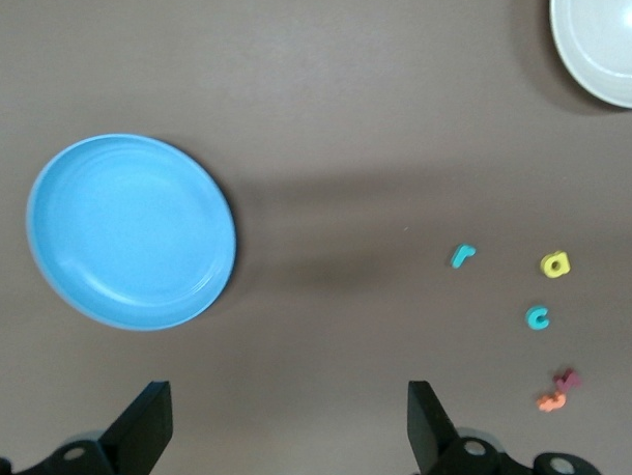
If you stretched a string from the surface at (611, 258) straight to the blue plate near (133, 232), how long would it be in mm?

504 millimeters

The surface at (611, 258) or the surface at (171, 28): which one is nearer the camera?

the surface at (171, 28)

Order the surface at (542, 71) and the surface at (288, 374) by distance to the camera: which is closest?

the surface at (542, 71)

